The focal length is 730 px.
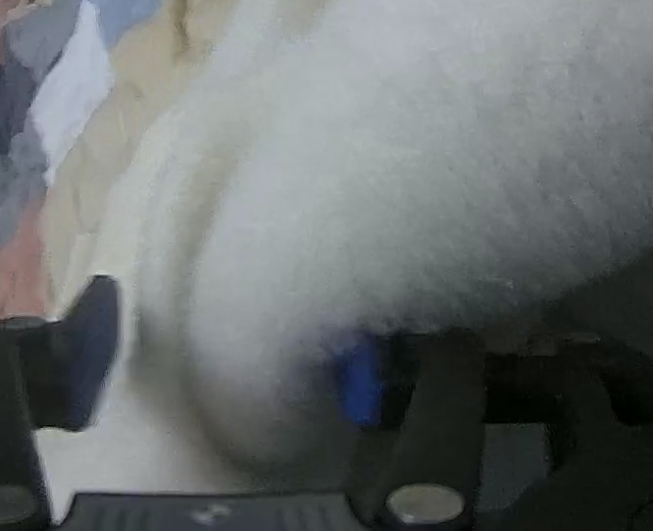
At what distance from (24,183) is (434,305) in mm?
834

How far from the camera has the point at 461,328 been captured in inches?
3.99

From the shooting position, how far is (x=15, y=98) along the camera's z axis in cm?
92.1

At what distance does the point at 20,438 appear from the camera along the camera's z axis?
2.73 inches

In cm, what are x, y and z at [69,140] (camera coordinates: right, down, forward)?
(-27.9, -13.1, 74.6)

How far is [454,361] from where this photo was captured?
0.295 feet

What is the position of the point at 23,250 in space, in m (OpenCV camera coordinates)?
(-0.339, -0.009, 0.770)

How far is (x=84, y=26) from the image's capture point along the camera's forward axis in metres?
0.75

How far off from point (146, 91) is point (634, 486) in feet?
1.78

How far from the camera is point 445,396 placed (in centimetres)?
8.3

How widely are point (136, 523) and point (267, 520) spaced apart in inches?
0.44

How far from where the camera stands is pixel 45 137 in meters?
0.81

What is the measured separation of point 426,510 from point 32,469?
37 millimetres

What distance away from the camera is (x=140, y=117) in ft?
1.85

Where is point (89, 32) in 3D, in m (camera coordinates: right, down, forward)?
(-0.259, -0.252, 0.737)

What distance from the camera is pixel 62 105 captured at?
77.7 centimetres
